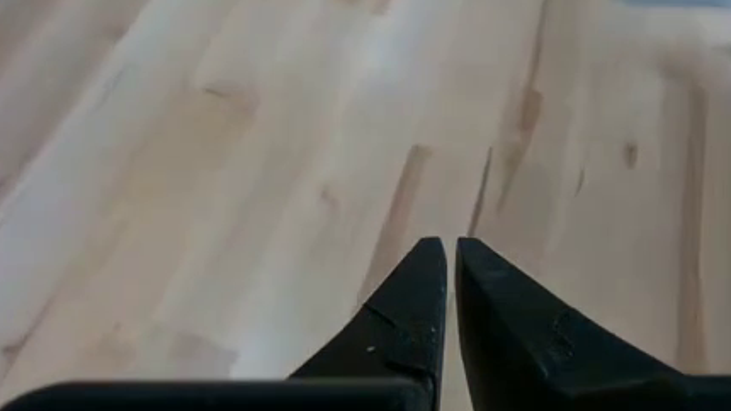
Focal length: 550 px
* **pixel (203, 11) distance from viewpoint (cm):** 33.3
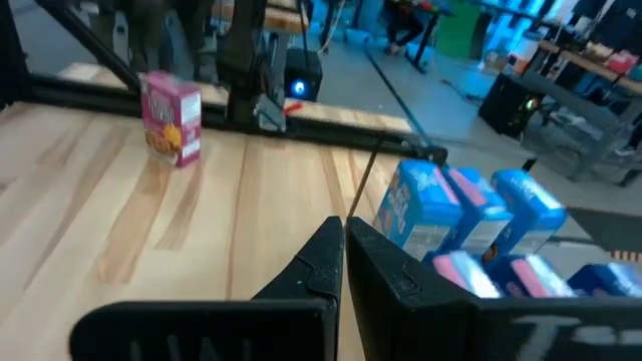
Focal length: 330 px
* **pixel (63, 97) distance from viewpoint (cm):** 55.1
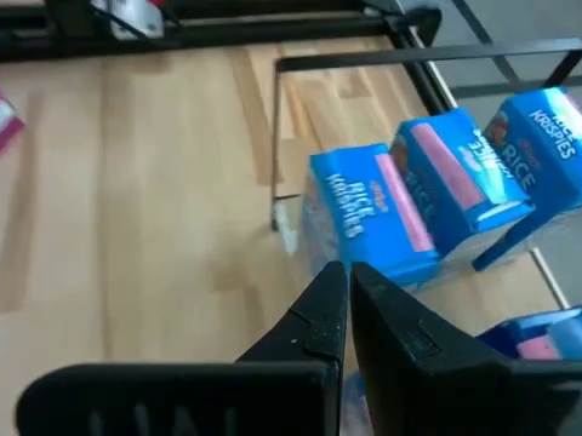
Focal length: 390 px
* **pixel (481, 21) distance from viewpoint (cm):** 198.1
